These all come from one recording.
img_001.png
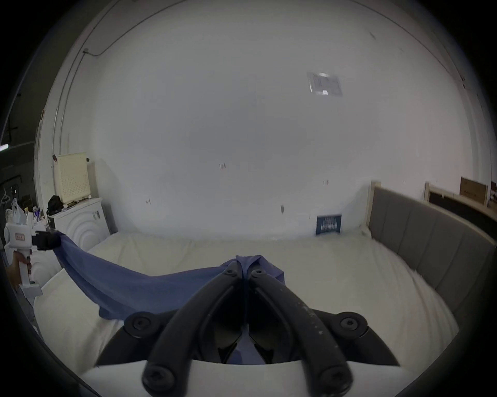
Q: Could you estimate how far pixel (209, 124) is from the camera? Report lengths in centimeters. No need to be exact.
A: 79
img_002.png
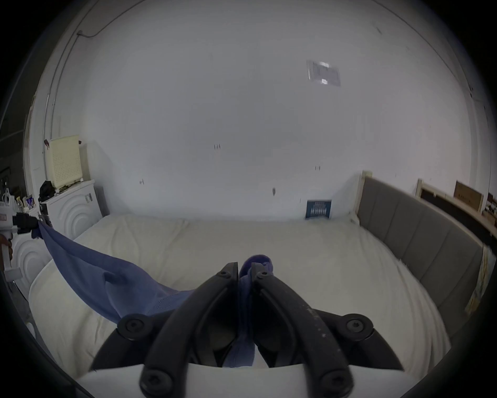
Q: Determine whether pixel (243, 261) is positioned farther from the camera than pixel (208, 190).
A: no
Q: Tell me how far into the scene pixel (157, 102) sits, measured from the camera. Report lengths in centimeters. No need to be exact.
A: 75
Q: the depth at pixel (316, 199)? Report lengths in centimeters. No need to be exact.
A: 91
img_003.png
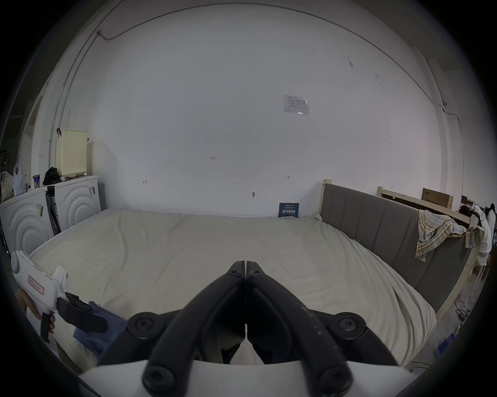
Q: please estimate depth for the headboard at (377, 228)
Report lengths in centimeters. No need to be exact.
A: 52
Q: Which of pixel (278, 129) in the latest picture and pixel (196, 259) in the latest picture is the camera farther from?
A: pixel (278, 129) in the latest picture
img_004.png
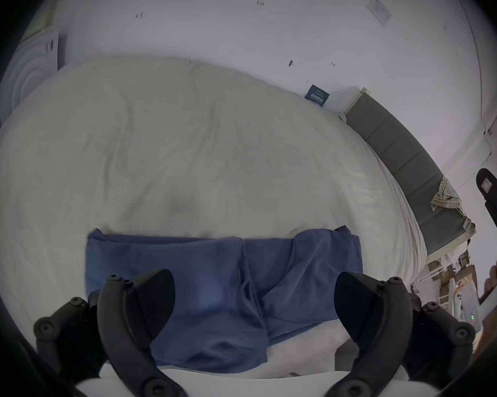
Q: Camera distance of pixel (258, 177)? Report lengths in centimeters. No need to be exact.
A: 31
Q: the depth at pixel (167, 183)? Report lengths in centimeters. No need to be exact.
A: 23
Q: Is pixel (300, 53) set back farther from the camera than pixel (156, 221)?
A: yes
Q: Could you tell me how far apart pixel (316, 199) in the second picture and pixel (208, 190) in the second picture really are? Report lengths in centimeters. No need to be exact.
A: 70
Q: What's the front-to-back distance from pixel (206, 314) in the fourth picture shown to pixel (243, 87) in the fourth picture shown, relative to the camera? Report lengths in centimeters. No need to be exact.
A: 42
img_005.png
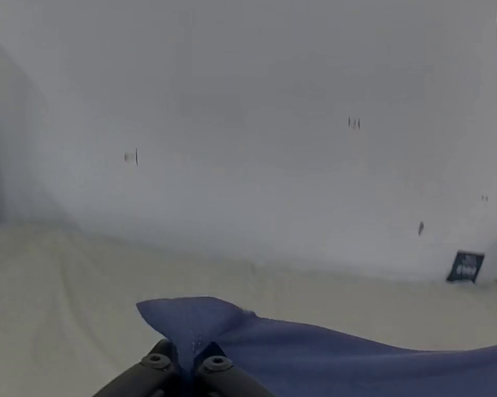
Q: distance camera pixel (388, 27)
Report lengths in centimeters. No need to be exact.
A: 75
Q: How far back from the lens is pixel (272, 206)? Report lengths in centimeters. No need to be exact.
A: 90
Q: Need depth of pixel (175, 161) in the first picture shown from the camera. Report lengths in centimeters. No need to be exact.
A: 86
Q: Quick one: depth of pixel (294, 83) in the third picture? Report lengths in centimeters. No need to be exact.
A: 99
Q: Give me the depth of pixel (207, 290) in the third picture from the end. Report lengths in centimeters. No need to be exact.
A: 7
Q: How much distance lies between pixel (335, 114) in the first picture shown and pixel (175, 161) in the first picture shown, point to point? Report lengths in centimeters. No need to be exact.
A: 105
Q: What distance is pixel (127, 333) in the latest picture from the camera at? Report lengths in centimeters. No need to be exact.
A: 48
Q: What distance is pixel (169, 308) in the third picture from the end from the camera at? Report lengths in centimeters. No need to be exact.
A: 31
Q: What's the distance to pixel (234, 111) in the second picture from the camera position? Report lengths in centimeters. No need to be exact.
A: 77
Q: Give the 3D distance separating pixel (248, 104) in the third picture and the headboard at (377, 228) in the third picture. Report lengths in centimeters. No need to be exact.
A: 121
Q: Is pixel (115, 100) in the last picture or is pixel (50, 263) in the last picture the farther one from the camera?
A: pixel (115, 100) in the last picture
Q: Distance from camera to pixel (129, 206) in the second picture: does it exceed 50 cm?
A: yes
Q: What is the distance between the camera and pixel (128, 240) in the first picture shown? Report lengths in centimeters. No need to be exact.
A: 84
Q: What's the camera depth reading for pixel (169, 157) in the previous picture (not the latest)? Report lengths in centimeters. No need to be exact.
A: 26
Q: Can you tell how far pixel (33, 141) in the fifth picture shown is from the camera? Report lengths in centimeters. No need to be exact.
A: 82
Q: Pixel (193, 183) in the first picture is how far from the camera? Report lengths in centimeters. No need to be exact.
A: 88
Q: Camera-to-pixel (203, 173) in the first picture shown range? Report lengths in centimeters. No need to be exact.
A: 86
